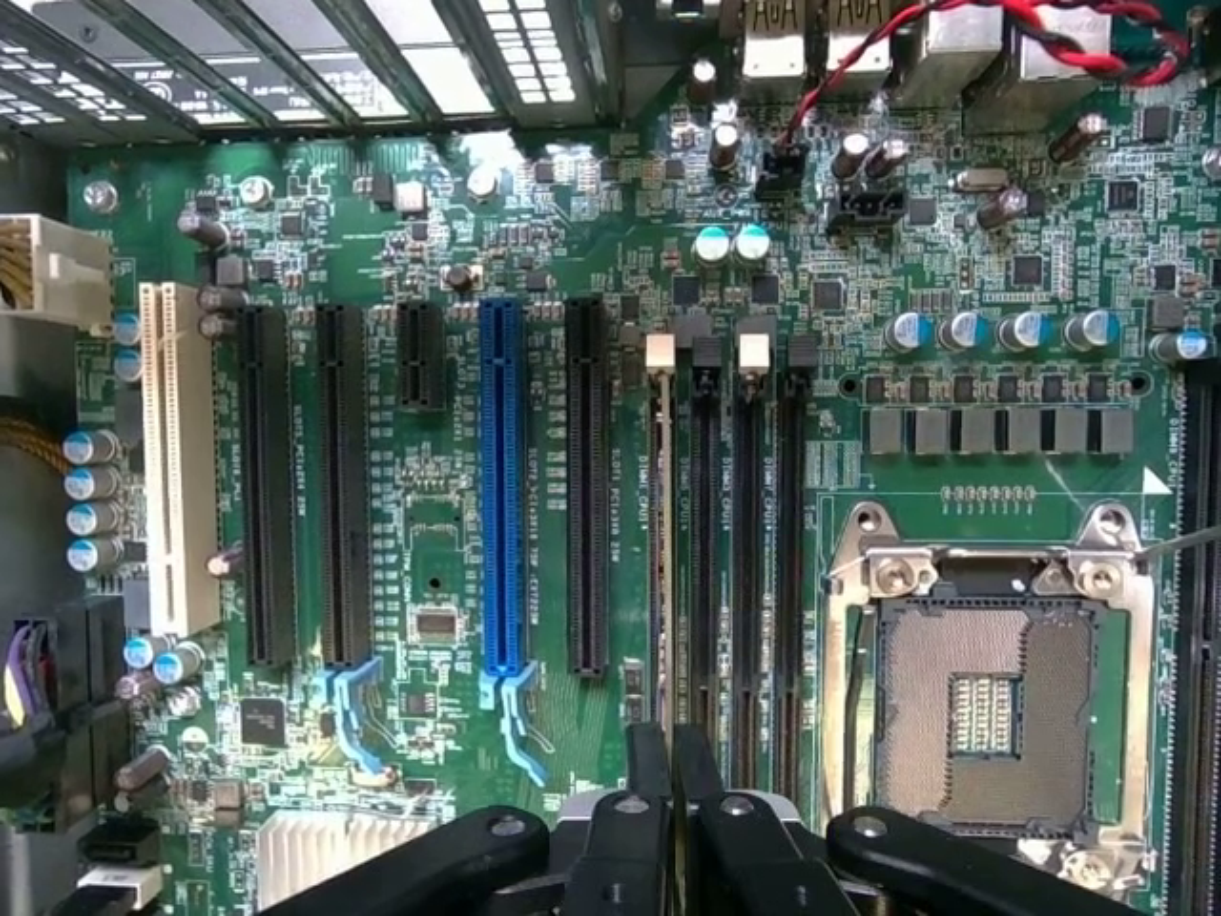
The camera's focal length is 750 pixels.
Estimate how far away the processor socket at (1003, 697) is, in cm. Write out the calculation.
Physical span ≈ 7.8 cm
Opposite edges: (820, 694), (1150, 701)
Span in pixels = √((1150 − 820)² + (701 − 694)²) = 330 px
Depth = focal length × physical span ÷ span in pixels = 750 × 7.8 ÷ 330 = 17.7 cm
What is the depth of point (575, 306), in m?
0.177
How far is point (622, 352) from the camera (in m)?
0.184
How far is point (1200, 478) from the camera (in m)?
0.168
